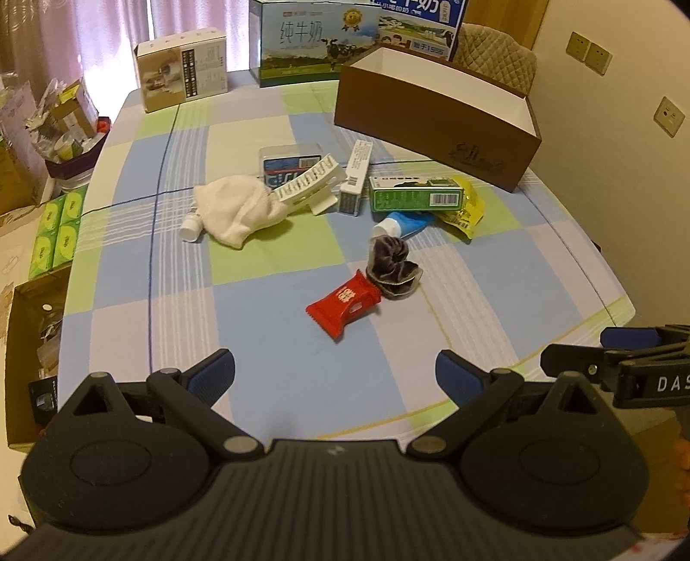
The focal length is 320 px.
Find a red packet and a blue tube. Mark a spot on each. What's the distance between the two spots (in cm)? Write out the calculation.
Red packet: pixel (348, 302), depth: about 29.9 cm
Blue tube: pixel (399, 225), depth: about 37.0 cm
Difference across the image: about 10.5 cm
Depth difference = 37.0 - 29.9 = 7.1 cm
Total distance = sqrt(difference across the image^2 + depth difference^2) = sqrt(10.5^2 + 7.1^2) = 12.7 cm
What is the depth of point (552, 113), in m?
0.84
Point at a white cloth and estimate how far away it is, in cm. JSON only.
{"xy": [236, 205], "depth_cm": 33.7}
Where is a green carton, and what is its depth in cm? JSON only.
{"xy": [65, 244], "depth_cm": 52.5}
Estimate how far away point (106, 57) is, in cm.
95.8
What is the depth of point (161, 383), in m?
0.08
